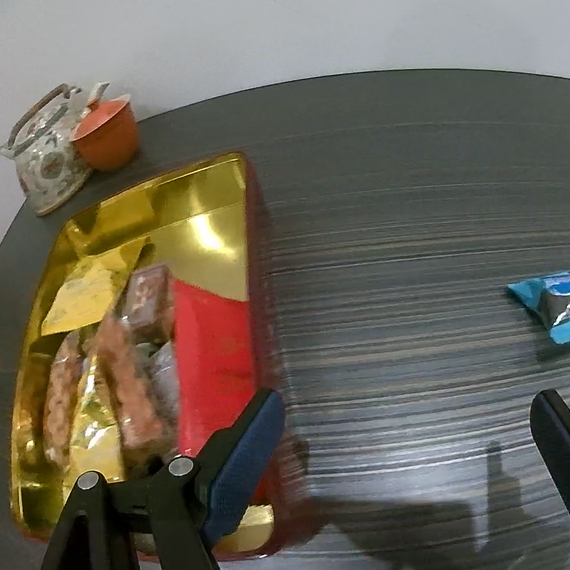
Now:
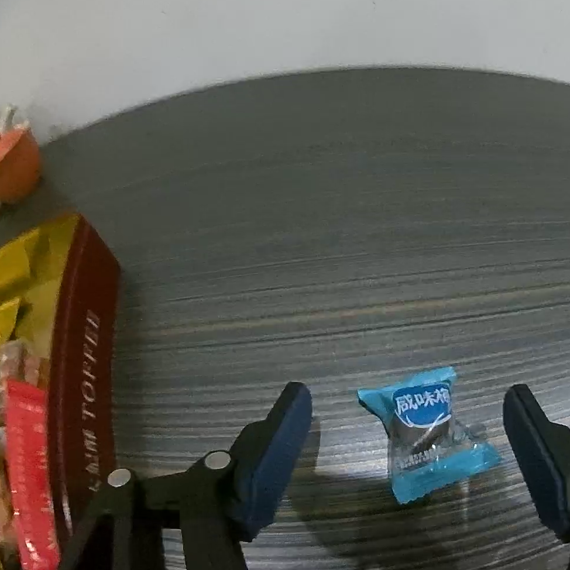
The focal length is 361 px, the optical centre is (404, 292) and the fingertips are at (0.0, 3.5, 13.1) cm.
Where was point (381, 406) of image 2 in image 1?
[528, 291]
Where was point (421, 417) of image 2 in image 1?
[564, 289]
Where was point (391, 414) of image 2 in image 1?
[540, 292]
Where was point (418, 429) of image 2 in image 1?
[565, 297]
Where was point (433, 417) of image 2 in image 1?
out of view
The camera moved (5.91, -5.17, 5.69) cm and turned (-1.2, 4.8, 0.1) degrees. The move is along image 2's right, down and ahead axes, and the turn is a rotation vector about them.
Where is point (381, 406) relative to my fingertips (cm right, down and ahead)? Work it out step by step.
In image 1: (528, 291)
Lens distortion: small
With the camera's turn undone = (528, 291) rotated by (1.2, -4.8, -0.1) degrees = (495, 283)
Parallax in y = 283 − 406 = -123 px
Pixels from centre = 283 − 292 = -9 px
Depth = (focal length × move down − pixels from centre × move ahead) ÷ parallax = (361 × (-5.17) − (-9) × 5.69) ÷ (-123) = (-1866.37 − (-51.21)) ÷ (-123) = -1815.16 ÷ (-123) = 14.8 cm
Right of the camera = (x − centre x) × depth ÷ focal length = (381 − 404) × 14.8 ÷ 361 = -0.9 cm
Down from the camera = (y − centre y) × depth ÷ focal length = (406 − 292) × 14.8 ÷ 361 = 4.7 cm
Offset = (right, down, depth) − fingertips = (-0.9, 4.7, 14.8) − (0.0, 3.5, 13.1) = (-0.9, 1.2, 1.7) cm
Between the fingers? maybe
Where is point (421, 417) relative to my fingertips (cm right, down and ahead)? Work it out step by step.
In image 1: (564, 289)
Lens distortion: small
With the camera's turn undone = (564, 289) rotated by (1.2, -4.8, -0.1) degrees = (529, 281)
Parallax in y = 281 − 417 = -136 px
Pixels from centre = 281 − 292 = -11 px
Depth = (focal length × move down − pixels from centre × move ahead) ÷ parallax = (361 × (-5.17) − (-11) × 5.69) ÷ (-136) = (-1866.37 − (-62.59)) ÷ (-136) = -1803.78 ÷ (-136) = 13.3 cm
Right of the camera ≈ 0.6 cm
Down from the camera ≈ 4.8 cm
Offset = (right, down, depth) − fingertips = (0.6, 4.8, 13.3) − (0.0, 3.5, 13.1) = (0.6, 1.3, 0.2) cm
Between the fingers? maybe
